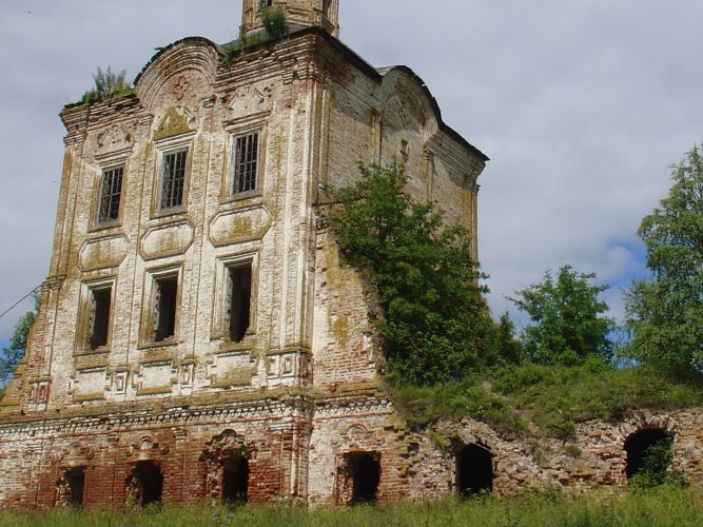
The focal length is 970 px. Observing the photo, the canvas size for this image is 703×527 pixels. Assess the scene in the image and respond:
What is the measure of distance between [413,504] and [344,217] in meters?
5.67

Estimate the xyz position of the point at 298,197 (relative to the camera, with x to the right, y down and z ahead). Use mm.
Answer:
(-1021, -1283, 18963)

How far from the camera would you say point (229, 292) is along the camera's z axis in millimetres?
19611

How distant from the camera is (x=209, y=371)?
1904 cm

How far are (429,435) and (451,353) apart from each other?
6.75ft

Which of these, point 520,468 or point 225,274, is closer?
point 520,468

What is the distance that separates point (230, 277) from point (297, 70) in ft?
14.5

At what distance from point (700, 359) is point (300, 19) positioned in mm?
12635

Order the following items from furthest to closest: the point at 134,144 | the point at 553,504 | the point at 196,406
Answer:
the point at 134,144 → the point at 196,406 → the point at 553,504

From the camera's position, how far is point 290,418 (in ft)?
57.5

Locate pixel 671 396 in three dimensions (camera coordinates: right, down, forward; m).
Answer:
(4.88, 2.03, 14.75)

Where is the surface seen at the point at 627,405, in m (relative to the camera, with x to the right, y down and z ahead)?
(4.26, 2.19, 14.99)

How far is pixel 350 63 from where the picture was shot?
2039cm

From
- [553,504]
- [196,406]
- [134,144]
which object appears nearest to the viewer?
[553,504]

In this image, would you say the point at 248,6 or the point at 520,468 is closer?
the point at 520,468

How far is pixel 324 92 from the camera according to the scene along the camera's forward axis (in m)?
19.7

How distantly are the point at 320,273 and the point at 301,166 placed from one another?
221cm

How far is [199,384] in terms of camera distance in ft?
62.8

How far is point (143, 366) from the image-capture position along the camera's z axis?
20.0 metres

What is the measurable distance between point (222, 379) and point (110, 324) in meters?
3.55

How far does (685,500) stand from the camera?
527 inches

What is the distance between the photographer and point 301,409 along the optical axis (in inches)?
694

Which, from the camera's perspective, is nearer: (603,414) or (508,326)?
(603,414)
